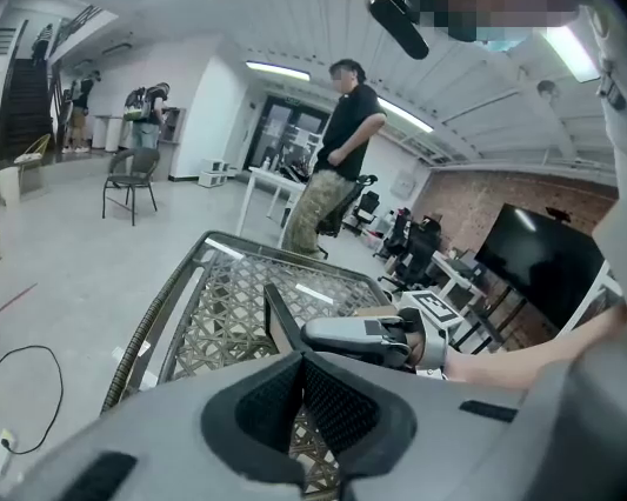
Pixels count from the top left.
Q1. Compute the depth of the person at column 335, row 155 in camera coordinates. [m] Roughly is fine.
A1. 1.03

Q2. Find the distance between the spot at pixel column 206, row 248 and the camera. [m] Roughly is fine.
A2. 0.41

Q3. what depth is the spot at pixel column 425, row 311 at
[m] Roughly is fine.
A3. 0.18

